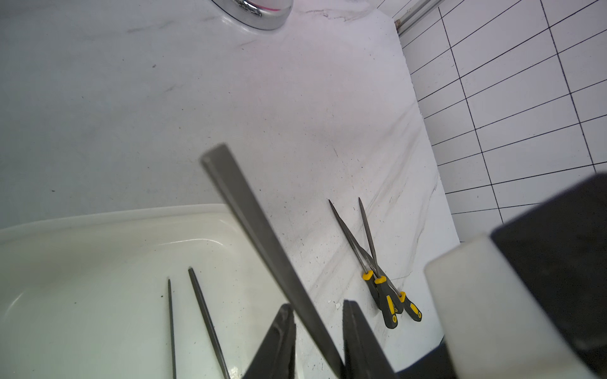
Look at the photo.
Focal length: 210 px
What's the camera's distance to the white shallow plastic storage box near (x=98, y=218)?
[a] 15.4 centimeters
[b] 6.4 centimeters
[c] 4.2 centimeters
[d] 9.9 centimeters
a
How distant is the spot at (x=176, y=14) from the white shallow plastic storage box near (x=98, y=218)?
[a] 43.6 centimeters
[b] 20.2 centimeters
b
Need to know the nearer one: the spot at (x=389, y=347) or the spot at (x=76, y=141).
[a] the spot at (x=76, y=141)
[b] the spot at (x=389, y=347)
a
